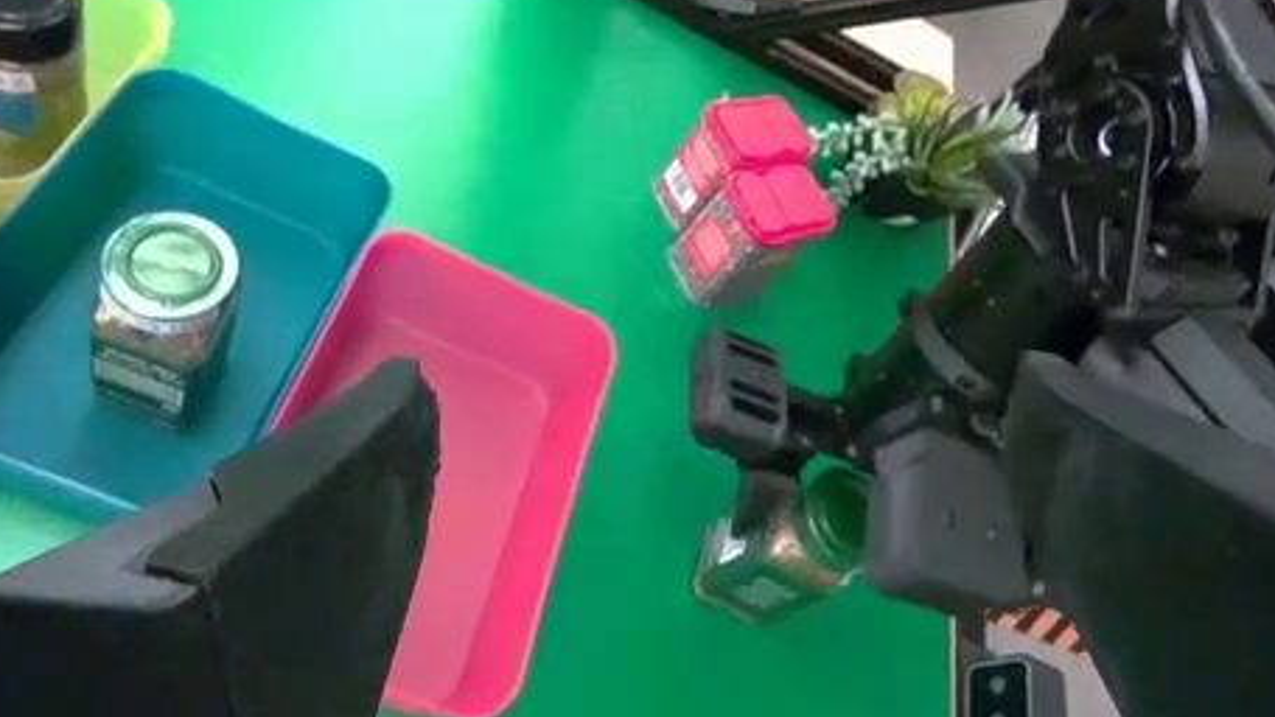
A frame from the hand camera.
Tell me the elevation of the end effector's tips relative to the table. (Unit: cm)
The tips are 34.0 centimetres up.
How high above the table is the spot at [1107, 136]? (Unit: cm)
It's 29.9 centimetres up.
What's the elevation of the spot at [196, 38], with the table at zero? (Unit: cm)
Its height is 0.0 centimetres.
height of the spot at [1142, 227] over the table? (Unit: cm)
It's 29.3 centimetres up.
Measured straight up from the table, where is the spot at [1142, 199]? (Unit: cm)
It's 29.9 centimetres up.
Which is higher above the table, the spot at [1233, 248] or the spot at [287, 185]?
The spot at [1233, 248] is higher.
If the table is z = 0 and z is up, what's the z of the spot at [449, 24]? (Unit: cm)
Its height is 0.0 centimetres.
